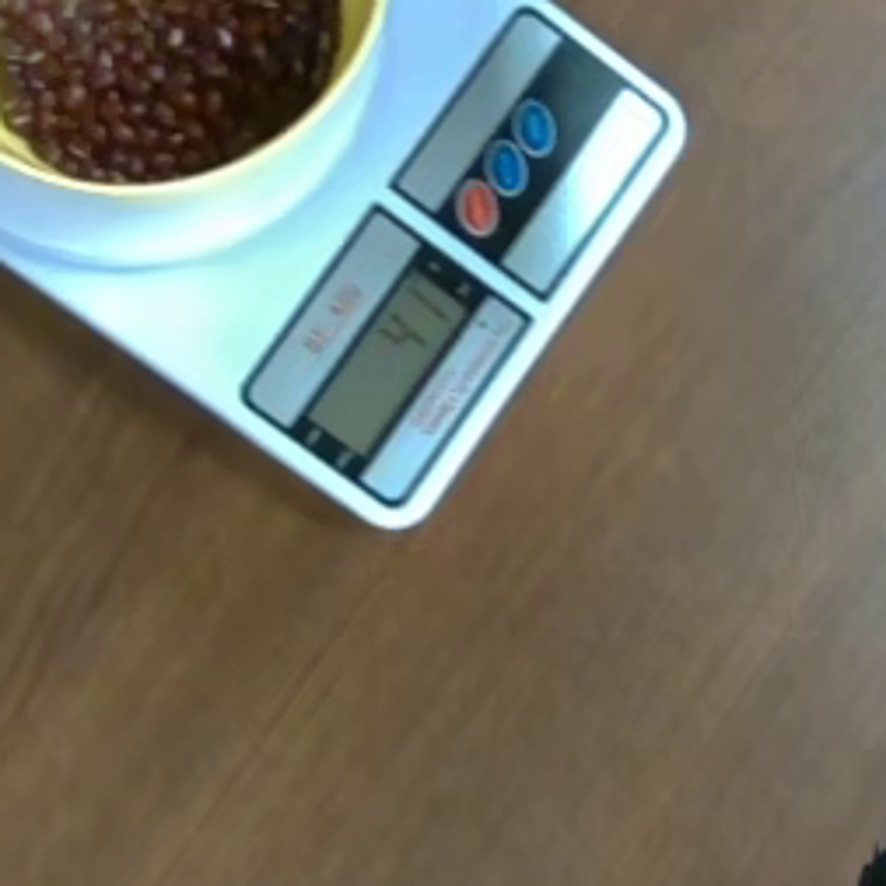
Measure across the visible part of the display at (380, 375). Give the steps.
Actual size: about 5.1 cm
Endpoints: (336, 438), (441, 289)
Size in pixels = sqrt((441 - 336)^2 + (438 - 289)^2) = 182 px
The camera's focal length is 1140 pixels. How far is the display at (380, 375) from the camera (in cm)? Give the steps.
Distance from the camera = focal length * actual size / size in pixels = 1140 * 5.1 / 182 = 31.9 cm
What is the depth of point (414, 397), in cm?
31.9
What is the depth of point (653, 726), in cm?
32.8
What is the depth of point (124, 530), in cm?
33.3
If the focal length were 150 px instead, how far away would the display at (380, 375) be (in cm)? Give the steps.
Distance from the camera = focal length * actual size / size in pixels = 150 * 5.1 / 182 = 4.2 cm
